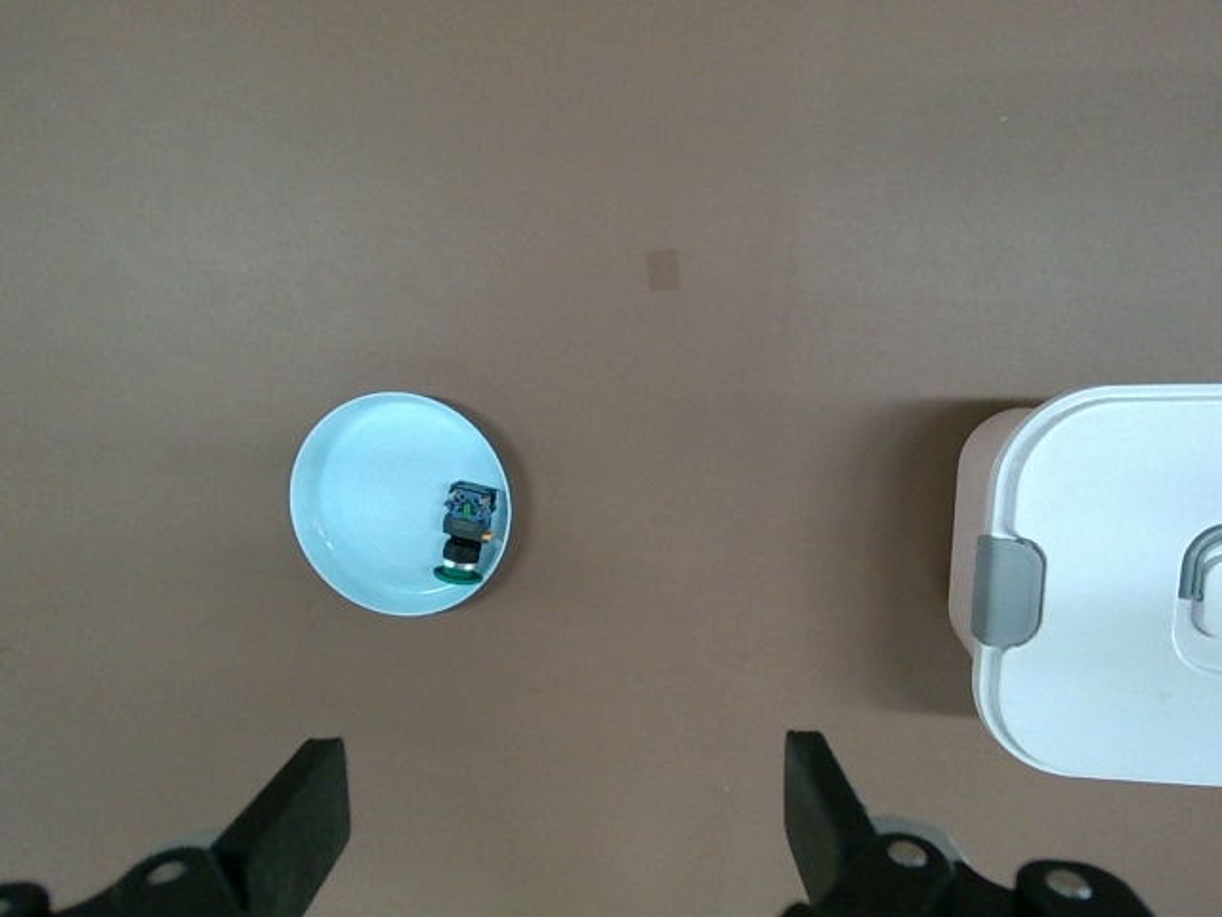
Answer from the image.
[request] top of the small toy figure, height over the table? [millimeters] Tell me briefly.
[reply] It reaches 30mm.
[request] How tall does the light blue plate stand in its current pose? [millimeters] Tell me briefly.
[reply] It stands 16mm high.
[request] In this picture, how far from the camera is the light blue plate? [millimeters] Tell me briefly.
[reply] 603mm.
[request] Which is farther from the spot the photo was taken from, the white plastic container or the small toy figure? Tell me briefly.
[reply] Farther: the small toy figure
